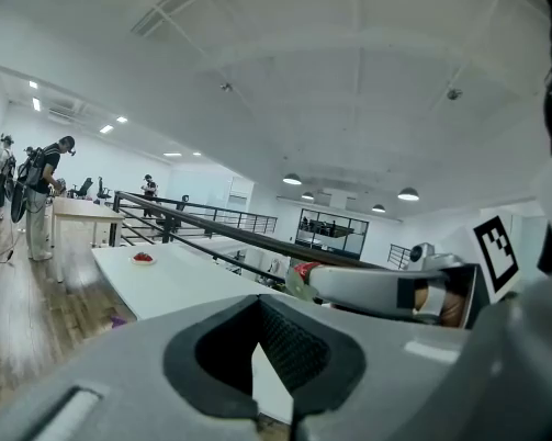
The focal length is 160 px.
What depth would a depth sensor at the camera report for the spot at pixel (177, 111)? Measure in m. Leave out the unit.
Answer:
2.34
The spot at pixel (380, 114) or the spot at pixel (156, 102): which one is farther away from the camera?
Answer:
spot at pixel (380, 114)
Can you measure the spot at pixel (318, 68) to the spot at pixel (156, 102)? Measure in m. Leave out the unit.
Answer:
2.83
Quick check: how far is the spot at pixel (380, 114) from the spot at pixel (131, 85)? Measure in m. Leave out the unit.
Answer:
4.62
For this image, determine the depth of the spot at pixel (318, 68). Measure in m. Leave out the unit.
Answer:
2.25
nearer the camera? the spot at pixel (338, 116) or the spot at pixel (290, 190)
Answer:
spot at pixel (338, 116)
